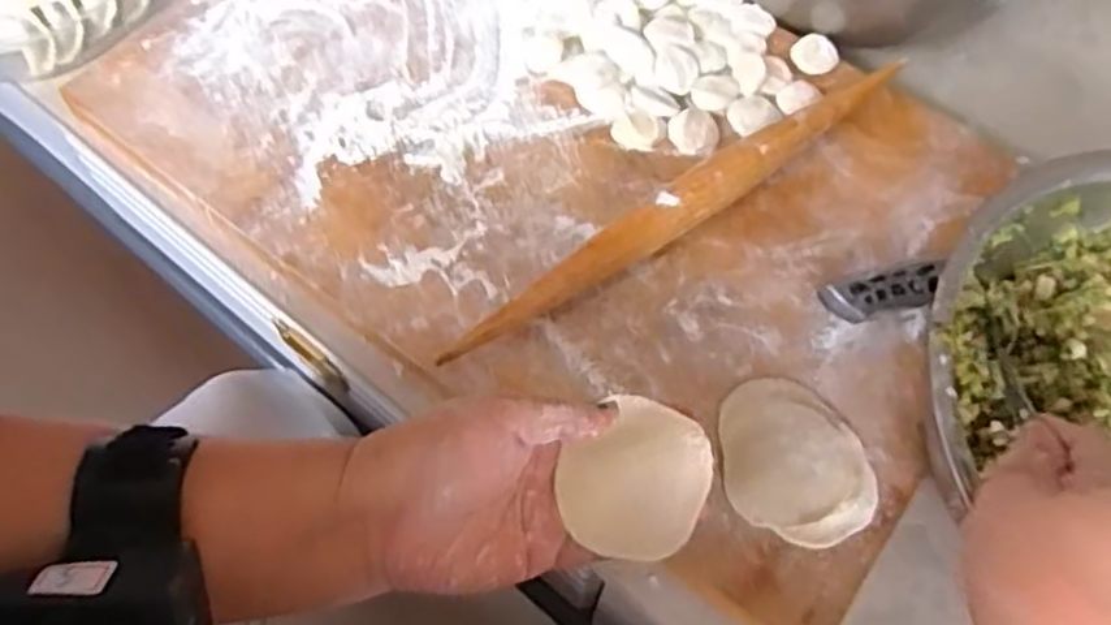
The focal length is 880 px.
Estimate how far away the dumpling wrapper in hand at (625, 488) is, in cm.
36.4
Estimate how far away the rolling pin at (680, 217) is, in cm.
52.7
